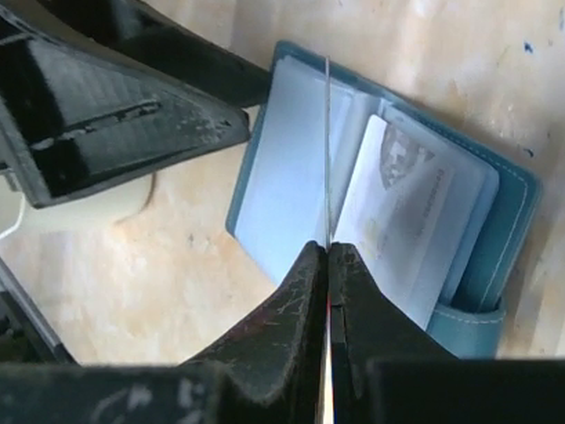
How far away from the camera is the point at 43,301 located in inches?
23.35

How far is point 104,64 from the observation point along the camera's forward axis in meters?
0.220

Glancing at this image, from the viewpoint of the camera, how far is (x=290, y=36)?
0.282 metres

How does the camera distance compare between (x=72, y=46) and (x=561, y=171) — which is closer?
(x=561, y=171)

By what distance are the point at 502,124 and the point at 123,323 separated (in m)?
0.333

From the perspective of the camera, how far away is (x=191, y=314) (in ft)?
1.219

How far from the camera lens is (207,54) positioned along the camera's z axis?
0.277m

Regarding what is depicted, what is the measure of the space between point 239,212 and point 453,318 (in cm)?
14.2

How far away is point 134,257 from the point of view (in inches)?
16.94

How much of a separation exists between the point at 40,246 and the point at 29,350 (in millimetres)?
94

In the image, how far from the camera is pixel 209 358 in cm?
8.2

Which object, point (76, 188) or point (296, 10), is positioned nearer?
point (76, 188)

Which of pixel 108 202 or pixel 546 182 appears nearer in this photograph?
pixel 546 182

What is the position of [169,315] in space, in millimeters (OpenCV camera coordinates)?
(-70, 65, 393)

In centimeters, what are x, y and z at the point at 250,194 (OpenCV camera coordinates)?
(-1.4, -0.9, 29.0)

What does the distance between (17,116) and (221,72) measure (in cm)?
9.2

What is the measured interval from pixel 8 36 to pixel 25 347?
433mm

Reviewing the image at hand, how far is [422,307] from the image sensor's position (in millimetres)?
203

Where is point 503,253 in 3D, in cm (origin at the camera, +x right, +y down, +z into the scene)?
(7.0, 1.3, 18.3)

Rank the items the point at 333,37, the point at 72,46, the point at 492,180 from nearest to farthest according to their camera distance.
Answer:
the point at 492,180, the point at 72,46, the point at 333,37

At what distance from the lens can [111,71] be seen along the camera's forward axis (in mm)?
221

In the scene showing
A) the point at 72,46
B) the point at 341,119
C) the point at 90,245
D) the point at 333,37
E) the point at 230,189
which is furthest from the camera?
the point at 90,245

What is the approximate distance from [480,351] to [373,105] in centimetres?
9.9
